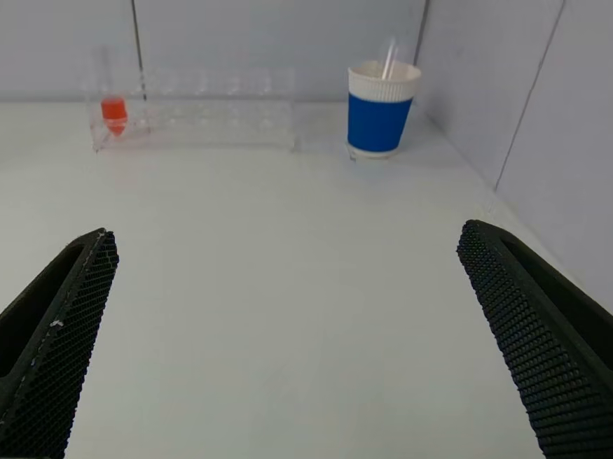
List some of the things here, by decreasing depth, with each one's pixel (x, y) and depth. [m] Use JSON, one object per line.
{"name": "clear plastic straw", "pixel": [390, 53], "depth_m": 0.654}
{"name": "blue paper cup", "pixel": [378, 108], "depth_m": 0.478}

